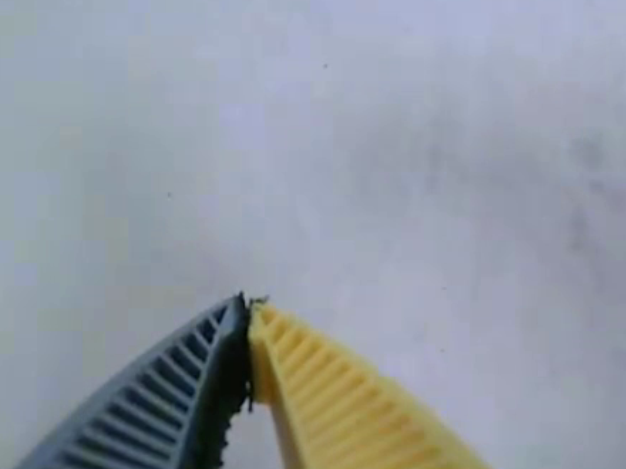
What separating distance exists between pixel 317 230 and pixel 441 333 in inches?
1.82

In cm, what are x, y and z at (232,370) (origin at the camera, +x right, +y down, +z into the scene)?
(-1.5, 2.5, 11.8)

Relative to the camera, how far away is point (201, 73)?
223 mm

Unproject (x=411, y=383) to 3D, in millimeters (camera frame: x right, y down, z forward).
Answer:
(26, 38, 170)

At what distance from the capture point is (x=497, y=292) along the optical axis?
0.573 feet

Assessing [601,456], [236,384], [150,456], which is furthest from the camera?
[601,456]

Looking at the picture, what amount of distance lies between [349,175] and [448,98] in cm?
4.0

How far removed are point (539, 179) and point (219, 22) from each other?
0.410ft

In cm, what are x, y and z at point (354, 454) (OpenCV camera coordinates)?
(0.6, 3.0, 9.1)

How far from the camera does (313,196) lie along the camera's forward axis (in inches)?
7.71

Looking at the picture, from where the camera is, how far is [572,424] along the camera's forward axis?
0.523ft

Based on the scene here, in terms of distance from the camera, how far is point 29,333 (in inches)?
7.81

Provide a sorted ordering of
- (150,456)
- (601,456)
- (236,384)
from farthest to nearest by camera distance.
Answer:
(601,456)
(236,384)
(150,456)

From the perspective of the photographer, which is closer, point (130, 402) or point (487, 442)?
point (130, 402)

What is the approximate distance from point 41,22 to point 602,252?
0.717 feet

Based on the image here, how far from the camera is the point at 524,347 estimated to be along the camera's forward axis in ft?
0.55

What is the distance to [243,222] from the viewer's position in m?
0.20

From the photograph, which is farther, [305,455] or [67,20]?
[67,20]

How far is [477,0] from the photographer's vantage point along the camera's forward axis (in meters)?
0.21

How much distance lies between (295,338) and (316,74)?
0.12m

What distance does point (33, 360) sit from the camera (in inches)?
7.66

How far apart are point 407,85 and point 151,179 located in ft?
0.29
